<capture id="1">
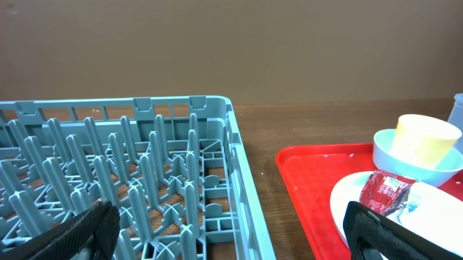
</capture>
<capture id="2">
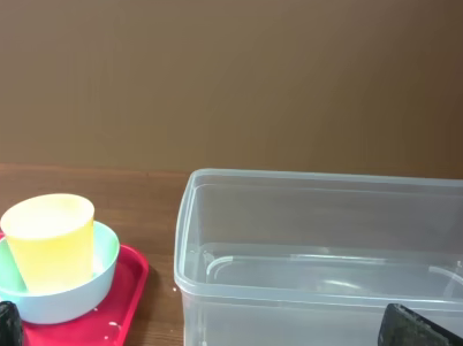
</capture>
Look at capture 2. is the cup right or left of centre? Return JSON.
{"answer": "left"}
